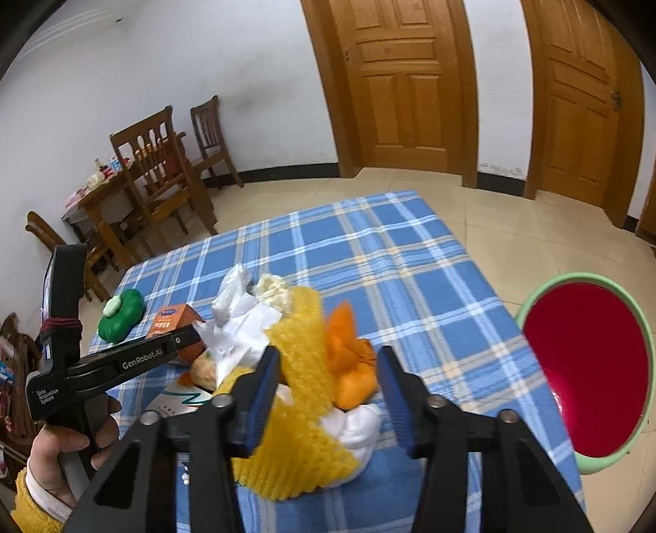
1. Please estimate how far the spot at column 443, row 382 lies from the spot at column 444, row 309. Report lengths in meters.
About 0.071 m
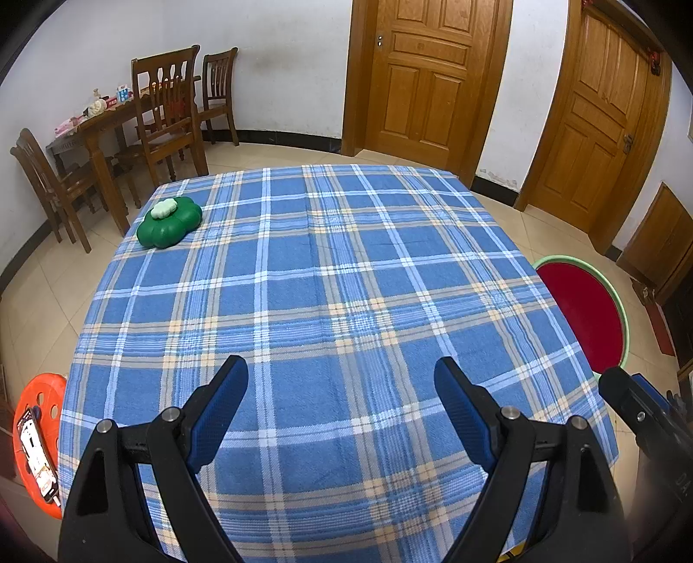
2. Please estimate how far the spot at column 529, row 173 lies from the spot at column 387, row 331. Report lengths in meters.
About 1.854 m
